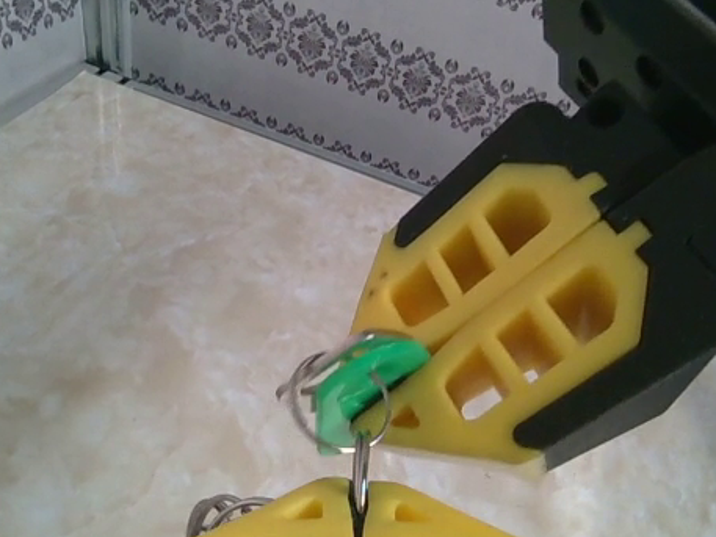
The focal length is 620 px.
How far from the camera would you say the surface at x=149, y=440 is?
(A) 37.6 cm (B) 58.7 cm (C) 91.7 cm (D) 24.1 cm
A
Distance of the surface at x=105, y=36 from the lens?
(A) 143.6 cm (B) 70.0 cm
B
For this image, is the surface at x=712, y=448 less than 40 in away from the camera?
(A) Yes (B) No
A
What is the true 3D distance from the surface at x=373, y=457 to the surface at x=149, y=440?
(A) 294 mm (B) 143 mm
B
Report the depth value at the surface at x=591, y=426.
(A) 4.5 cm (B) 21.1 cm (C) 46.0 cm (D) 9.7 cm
D
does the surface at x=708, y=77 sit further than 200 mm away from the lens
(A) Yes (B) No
B
